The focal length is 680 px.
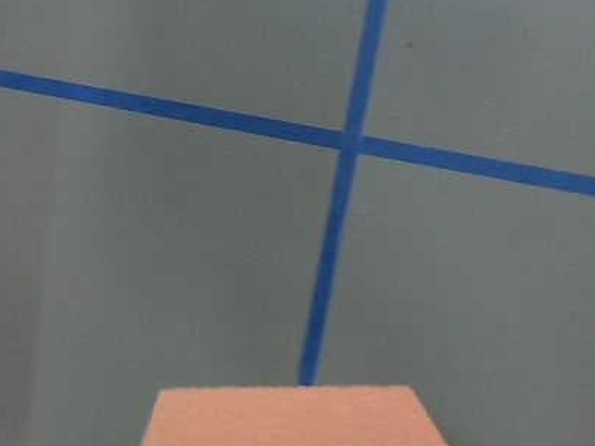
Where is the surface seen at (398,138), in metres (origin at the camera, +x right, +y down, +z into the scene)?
(0.055, -0.047, 0.383)

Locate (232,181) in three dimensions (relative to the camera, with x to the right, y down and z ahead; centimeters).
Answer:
(-3.8, -2.4, 39.2)

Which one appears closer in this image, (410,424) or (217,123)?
(410,424)

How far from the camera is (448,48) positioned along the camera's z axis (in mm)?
376

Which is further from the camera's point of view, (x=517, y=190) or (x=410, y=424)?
(x=517, y=190)

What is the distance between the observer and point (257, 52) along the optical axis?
383 millimetres

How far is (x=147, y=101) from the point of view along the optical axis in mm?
391

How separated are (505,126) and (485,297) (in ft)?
0.307

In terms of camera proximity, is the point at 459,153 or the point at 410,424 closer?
the point at 410,424

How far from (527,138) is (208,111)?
175 millimetres

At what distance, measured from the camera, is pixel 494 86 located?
1.236 ft

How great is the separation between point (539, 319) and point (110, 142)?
0.261 m

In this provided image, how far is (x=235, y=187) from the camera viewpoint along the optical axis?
0.392 m

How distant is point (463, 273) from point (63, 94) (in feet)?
0.827

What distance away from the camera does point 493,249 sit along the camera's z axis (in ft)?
1.265

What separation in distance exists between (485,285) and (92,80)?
25.2 cm

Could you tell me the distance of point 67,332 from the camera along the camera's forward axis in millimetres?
409

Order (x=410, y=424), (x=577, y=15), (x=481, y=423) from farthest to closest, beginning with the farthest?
(x=481, y=423), (x=577, y=15), (x=410, y=424)

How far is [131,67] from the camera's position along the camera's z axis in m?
0.389

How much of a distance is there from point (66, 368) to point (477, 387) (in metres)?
0.242

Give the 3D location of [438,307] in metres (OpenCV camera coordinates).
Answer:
(0.078, 0.047, 0.391)

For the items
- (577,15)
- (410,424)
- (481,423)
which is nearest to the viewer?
(410,424)

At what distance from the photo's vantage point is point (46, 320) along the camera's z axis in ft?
1.342
